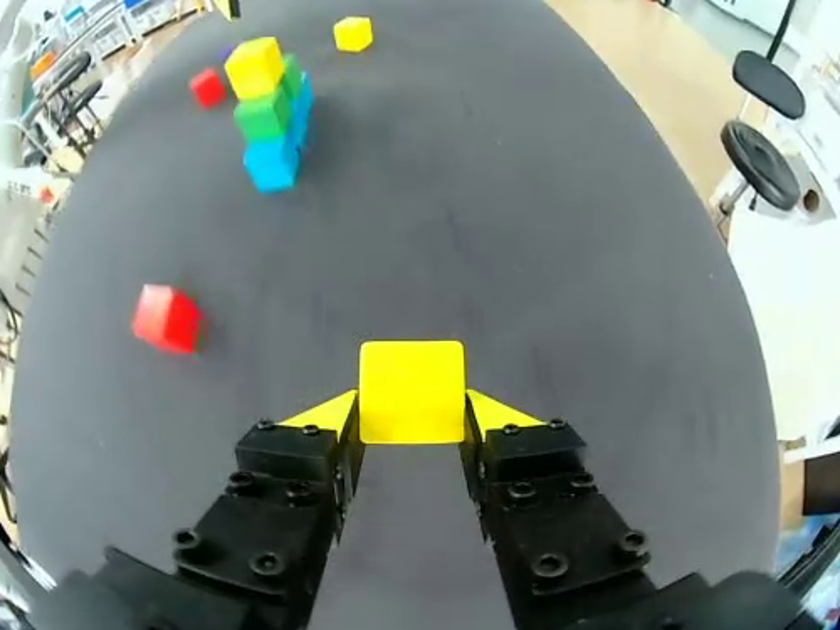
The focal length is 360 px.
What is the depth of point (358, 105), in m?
0.285
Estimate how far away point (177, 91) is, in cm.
34.2
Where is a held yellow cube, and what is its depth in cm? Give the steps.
Pixel: (412, 382)
Edges: (358, 393), (464, 393)
Apparent size = 464 - 358 = 106 px
Real size ≈ 3.2 cm
Distance from the camera = focal length · real size / apparent size = 360 · 3.2 / 106 = 10.9 cm
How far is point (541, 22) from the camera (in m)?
0.375
